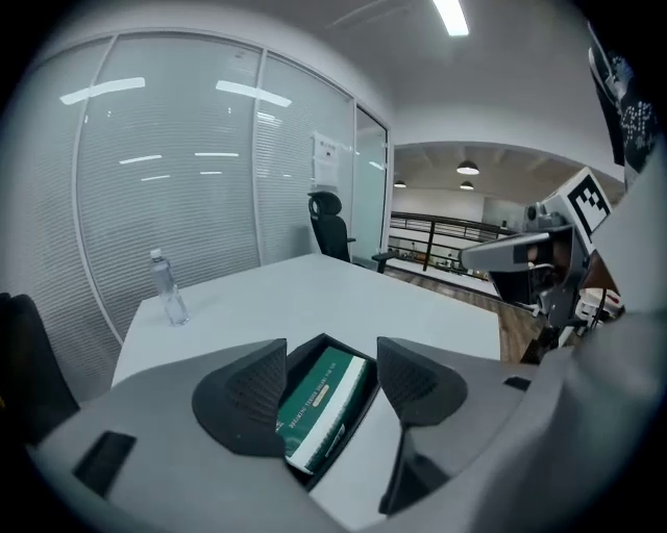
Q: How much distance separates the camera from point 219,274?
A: 87.9 centimeters
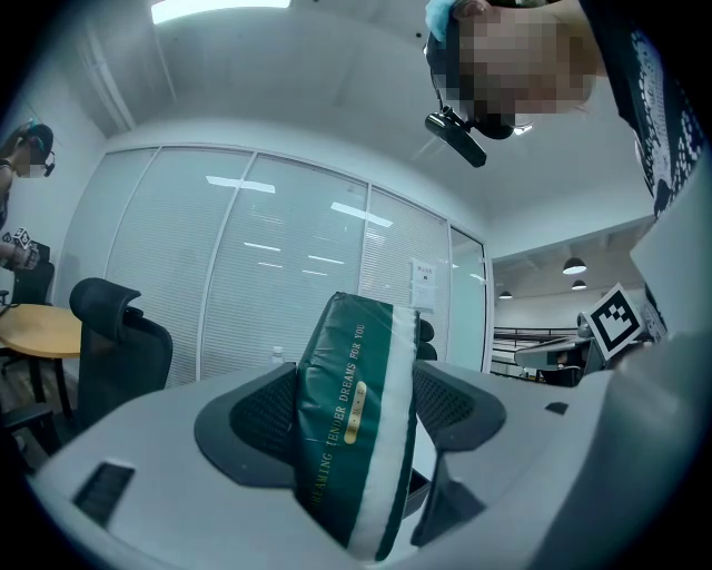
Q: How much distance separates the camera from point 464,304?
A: 178.7 centimeters
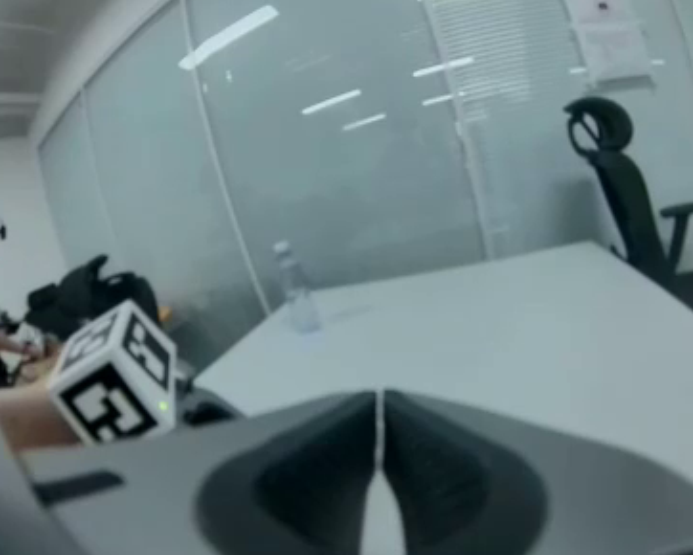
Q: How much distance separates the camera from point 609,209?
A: 75.2 centimeters
